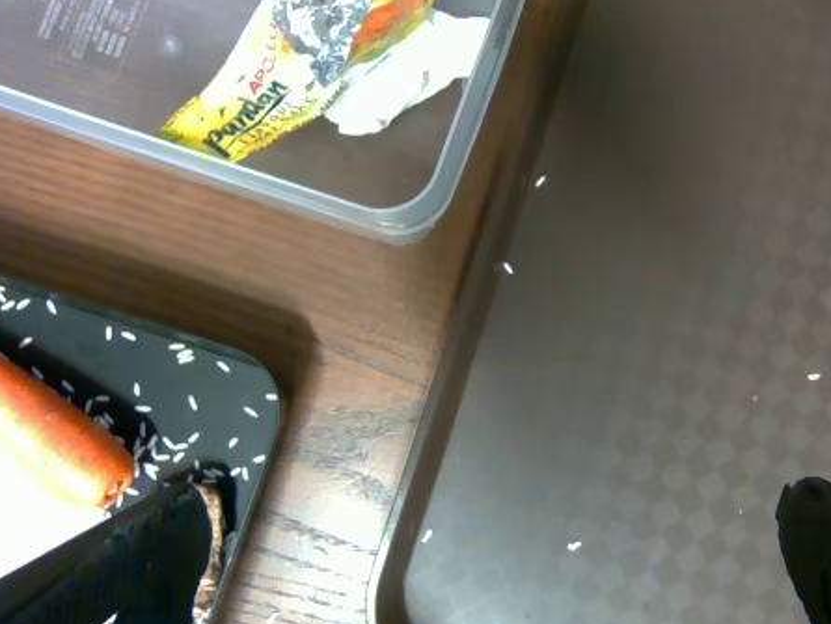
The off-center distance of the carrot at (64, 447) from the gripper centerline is 17.4 cm left.
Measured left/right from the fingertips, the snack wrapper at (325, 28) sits 7.2 cm left.
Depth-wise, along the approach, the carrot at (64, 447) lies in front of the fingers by 11.9 cm.
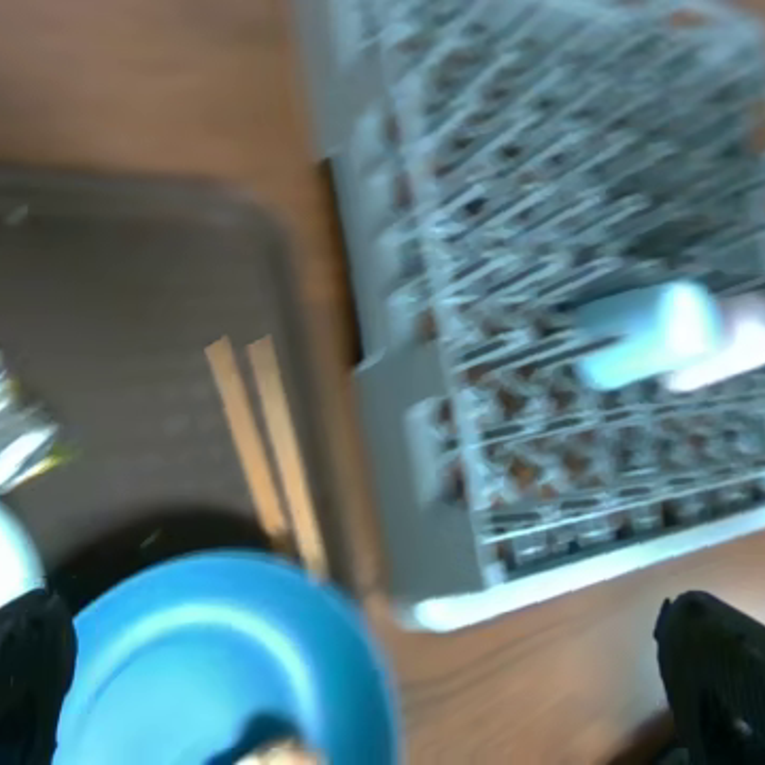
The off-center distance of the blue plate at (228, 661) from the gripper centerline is 7.9 cm left.
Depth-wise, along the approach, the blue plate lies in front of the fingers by 20.0 cm.
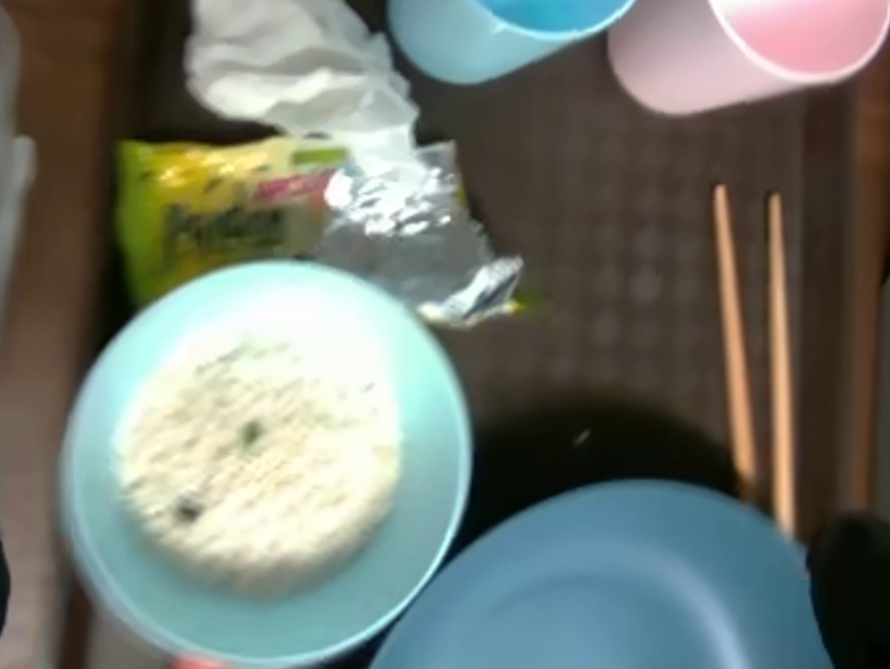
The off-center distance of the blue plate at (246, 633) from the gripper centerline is 5.0 cm left.
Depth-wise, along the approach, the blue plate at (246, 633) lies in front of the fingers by 11.1 cm.
